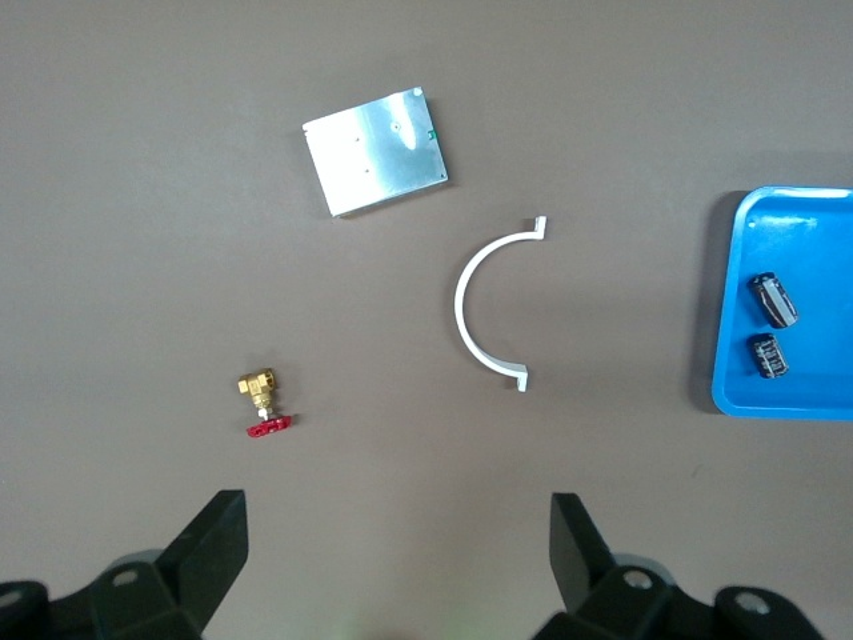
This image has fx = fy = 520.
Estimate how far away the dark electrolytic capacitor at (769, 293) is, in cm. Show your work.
Physical size ≈ 6.6 cm
Edge pixels: (759, 274), (788, 325)
Size in pixels = sqrt((788 - 759)^2 + (325 - 274)^2) = 59 px
Depth = focal length * physical size / size in pixels = 520 * 6.6 / 59 = 58.2 cm
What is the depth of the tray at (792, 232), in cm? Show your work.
Physical size ≈ 26.3 cm
Edge pixels: (782, 187), (782, 418)
Size in pixels = 418 - 187 = 231 px
Depth = focal length * physical size / size in pixels = 520 * 26.3 / 231 = 59.2 cm
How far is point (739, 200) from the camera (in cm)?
59.0
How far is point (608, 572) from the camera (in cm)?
11.2
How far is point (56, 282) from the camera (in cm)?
59.8
